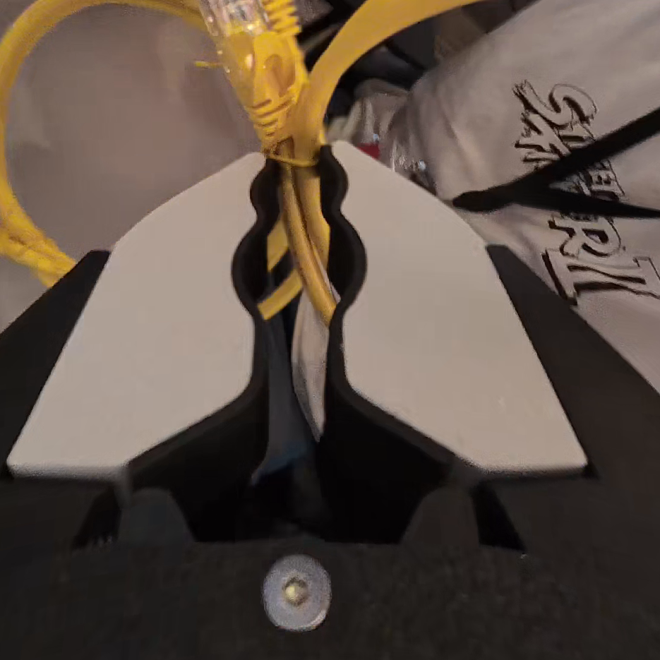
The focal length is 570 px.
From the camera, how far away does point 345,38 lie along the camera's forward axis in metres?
0.105

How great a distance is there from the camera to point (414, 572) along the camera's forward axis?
0.057 meters

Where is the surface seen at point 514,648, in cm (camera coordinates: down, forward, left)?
(2.4, 5.4, -1.4)

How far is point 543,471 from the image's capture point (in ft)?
0.226

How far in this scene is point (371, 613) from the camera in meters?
0.055

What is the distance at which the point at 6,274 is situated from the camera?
0.285 meters

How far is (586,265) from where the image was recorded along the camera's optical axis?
0.395 meters

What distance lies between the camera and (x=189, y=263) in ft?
0.296

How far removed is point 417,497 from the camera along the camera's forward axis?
75mm

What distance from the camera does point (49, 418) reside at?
70mm

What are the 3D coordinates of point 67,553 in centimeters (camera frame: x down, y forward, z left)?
(1.9, 5.7, 2.4)
